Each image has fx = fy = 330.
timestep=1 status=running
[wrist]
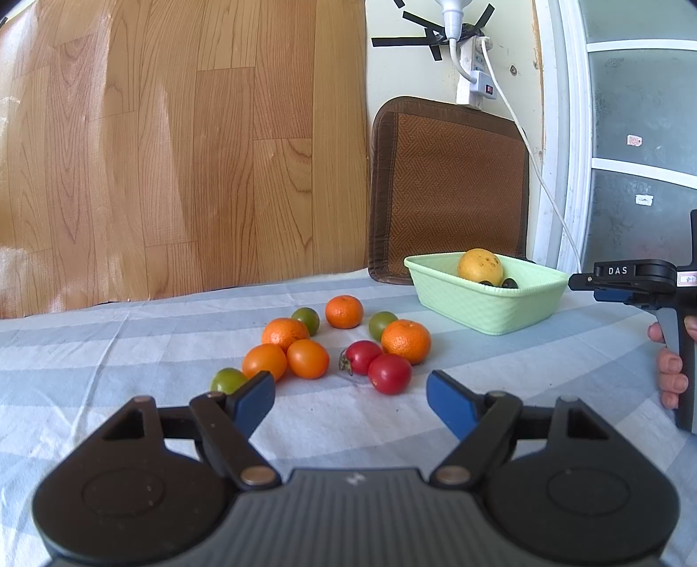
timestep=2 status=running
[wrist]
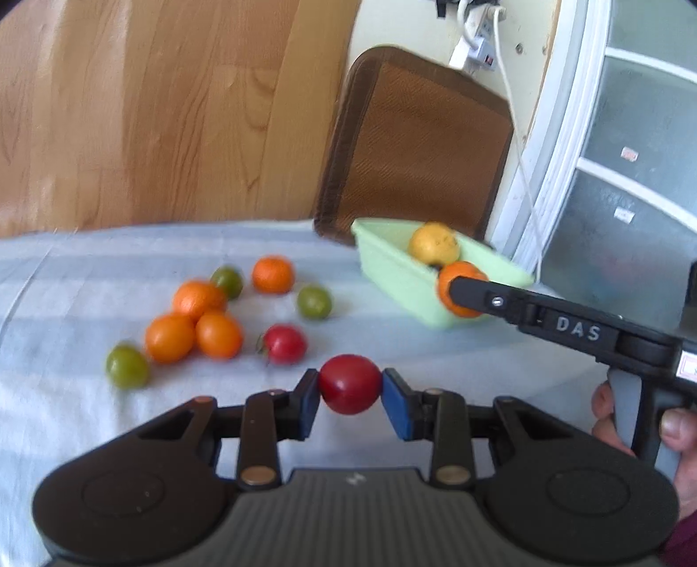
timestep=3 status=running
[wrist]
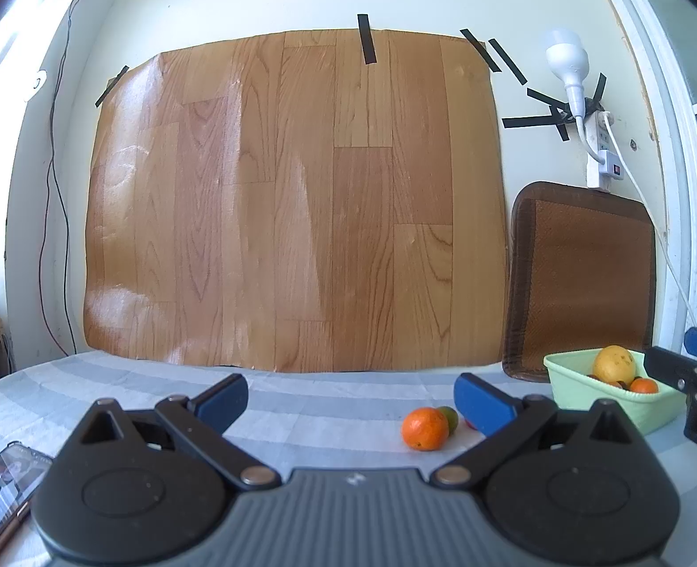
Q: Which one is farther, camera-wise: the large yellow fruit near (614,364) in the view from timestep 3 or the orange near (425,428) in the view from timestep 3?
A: the large yellow fruit
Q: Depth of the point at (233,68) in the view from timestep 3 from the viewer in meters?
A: 0.456 meters
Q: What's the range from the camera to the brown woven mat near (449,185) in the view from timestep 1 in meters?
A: 0.553 meters
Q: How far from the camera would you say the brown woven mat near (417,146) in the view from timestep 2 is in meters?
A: 0.493 meters
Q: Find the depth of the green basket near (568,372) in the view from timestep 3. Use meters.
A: 0.271 meters
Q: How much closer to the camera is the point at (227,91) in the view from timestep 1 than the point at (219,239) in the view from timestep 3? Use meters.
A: 0.087 meters
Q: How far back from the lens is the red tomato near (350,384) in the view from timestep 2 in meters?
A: 0.138 meters
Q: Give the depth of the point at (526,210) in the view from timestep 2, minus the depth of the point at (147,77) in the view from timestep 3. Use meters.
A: 0.194 meters
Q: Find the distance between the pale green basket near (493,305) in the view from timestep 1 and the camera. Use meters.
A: 0.292 meters
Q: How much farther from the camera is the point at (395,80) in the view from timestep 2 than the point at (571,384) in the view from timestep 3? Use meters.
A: 0.135 meters
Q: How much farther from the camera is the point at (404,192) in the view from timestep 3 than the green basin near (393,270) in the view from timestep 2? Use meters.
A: 0.163 meters
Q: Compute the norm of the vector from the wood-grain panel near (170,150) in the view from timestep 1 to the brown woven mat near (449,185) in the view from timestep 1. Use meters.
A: 0.463 meters
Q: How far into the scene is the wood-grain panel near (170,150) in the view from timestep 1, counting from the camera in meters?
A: 0.402 meters
